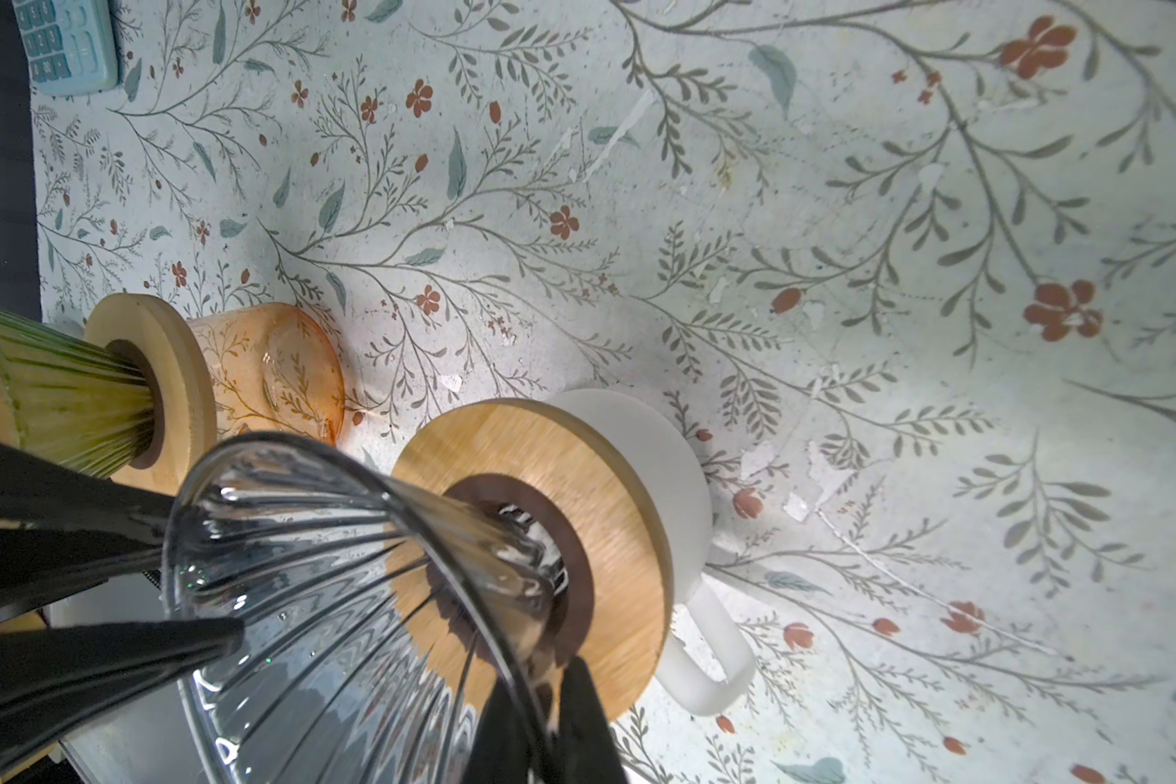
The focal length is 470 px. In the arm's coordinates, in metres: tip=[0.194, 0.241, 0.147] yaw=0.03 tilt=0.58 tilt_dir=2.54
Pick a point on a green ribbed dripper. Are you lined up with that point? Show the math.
Green ribbed dripper: pixel (77, 395)
Spot straight below the gripper: (610, 590)
Gap right in the image ~ -0.211 m
Gap up in the image ~ 0.043 m
Image right, in the arm's axes = (cos(yaw), sin(yaw)) = (cos(0.03), sin(0.03)) = (1.000, 0.030)
Image up, in the arm's axes = (-sin(yaw), cos(yaw)) = (-0.030, 1.000)
Move = gap right * image right + gap up * image up = -0.211 * (1.000, 0.030) + 0.043 * (-0.030, 1.000) = (-0.212, 0.037) m
Target = tip + move = (0.194, 0.241) + (-0.212, 0.037) = (-0.018, 0.278) m
Length of the move = sqrt((-0.212)**2 + 0.037**2) = 0.215 m
Lined up (within 0.02 m)? 0.215 >= 0.02, so no
